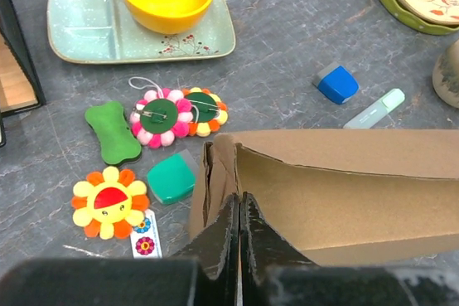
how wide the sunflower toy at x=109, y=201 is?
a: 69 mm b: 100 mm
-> a
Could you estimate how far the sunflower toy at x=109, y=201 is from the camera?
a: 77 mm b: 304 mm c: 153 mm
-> b
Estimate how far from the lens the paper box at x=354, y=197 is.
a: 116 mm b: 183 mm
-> b
